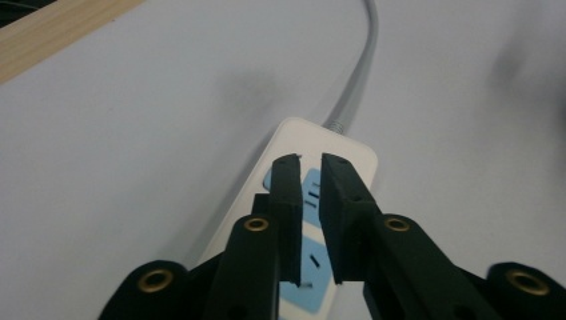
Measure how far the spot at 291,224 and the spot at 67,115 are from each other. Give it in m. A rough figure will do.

Around 0.22 m.

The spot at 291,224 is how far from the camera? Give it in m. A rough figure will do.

Around 0.08 m.

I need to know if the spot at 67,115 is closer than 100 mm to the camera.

No.

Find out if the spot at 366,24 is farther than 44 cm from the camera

No.

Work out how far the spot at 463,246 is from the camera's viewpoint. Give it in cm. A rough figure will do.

Around 20 cm.

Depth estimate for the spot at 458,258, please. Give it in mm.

Around 191 mm.

